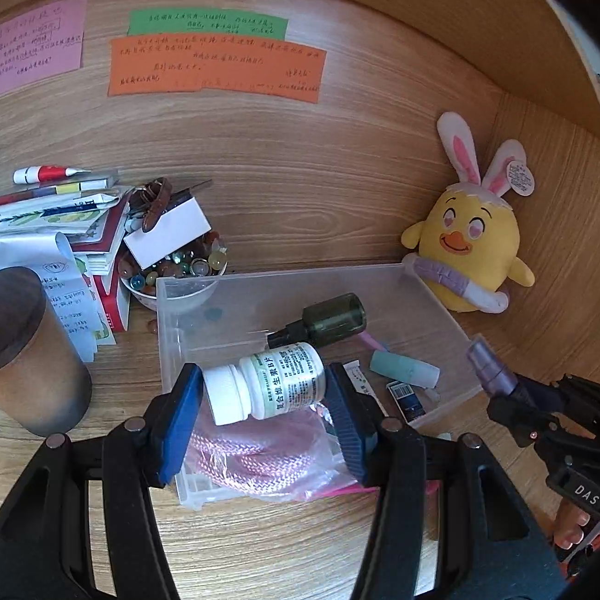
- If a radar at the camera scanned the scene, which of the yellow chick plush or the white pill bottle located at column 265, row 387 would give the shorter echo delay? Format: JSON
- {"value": "the white pill bottle"}
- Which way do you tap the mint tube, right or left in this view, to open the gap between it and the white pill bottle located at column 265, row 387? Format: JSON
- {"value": "right"}
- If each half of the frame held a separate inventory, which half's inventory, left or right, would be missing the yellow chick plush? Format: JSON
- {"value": "left"}
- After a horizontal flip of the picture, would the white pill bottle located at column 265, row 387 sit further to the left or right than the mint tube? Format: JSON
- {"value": "right"}
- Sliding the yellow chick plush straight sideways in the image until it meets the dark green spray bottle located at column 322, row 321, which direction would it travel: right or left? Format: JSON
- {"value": "left"}
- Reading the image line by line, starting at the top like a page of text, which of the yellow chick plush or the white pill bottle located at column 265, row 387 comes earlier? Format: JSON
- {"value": "the yellow chick plush"}
